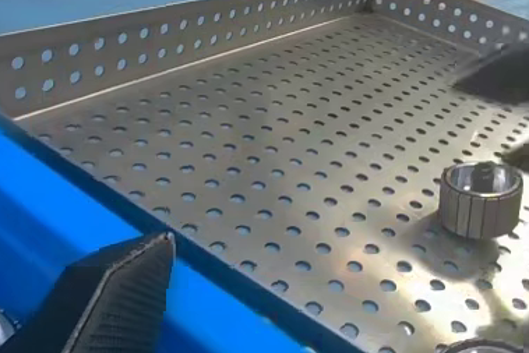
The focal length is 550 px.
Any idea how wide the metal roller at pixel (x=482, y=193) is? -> 0.034 m
